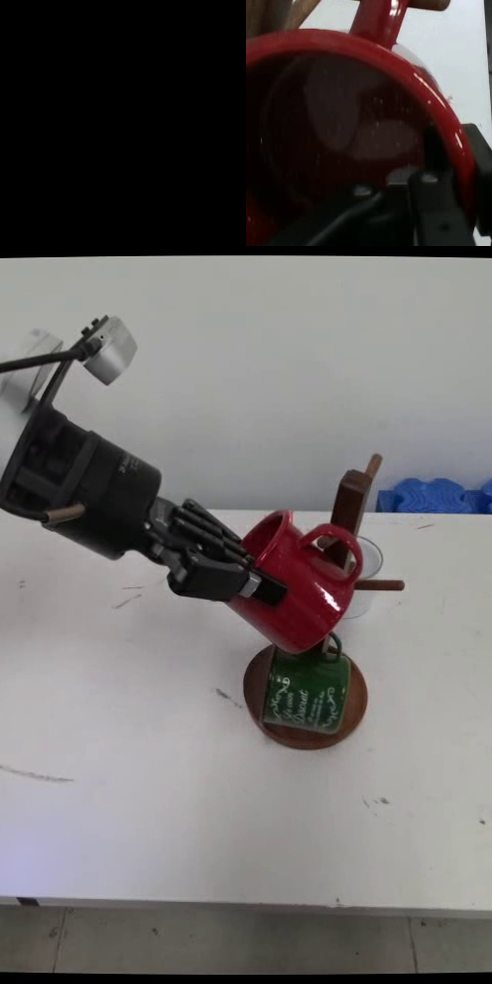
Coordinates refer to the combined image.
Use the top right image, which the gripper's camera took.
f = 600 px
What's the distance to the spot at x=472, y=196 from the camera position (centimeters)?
It's about 16.7 cm away.
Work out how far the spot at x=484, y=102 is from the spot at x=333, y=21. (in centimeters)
Roughly 16.4 cm.
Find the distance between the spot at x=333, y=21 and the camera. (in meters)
The depth is 0.575 m.
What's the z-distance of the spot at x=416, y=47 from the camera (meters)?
Roughly 0.585 m.
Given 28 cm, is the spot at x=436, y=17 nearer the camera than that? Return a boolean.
false
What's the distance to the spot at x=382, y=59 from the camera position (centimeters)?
Close to 16.7 cm.
